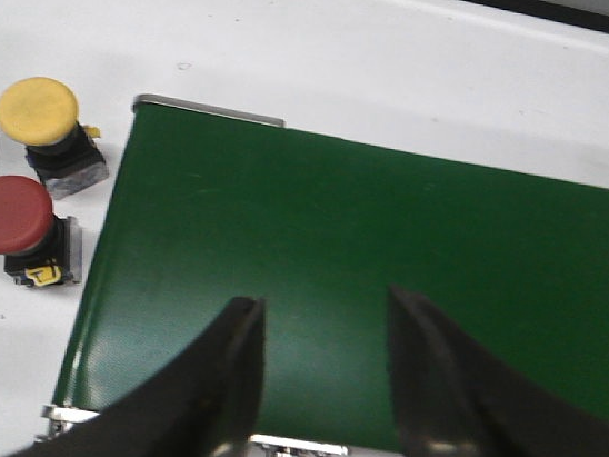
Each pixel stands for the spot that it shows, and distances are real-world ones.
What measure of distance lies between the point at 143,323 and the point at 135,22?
234 millimetres

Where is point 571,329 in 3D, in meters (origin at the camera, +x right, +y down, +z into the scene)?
(0.134, 0.051, 0.273)

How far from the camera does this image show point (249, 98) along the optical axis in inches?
14.72

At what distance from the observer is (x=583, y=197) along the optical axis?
298 millimetres

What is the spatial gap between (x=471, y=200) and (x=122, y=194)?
0.180 m

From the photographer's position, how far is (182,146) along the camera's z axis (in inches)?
11.11

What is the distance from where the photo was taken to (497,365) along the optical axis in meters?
0.088

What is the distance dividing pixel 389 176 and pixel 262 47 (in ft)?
0.532

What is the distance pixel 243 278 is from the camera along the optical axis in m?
0.263

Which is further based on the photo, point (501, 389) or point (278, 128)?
point (278, 128)

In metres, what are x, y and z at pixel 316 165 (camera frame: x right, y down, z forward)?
(0.006, -0.034, 0.287)

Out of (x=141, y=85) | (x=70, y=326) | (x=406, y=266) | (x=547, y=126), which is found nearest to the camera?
(x=406, y=266)

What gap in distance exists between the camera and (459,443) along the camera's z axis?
8.3 centimetres

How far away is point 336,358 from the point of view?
25.6 centimetres

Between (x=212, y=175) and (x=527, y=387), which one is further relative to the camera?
(x=212, y=175)

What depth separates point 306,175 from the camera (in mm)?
285

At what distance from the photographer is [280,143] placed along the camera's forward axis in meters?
0.289

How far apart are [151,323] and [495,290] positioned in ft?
0.549

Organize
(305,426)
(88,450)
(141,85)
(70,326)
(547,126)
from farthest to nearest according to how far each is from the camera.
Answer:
(547,126) > (141,85) > (70,326) > (305,426) > (88,450)

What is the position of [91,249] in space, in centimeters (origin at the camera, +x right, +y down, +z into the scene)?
(-12.5, 1.2, 32.9)

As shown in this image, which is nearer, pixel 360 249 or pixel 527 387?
pixel 527 387

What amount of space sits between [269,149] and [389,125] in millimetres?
125
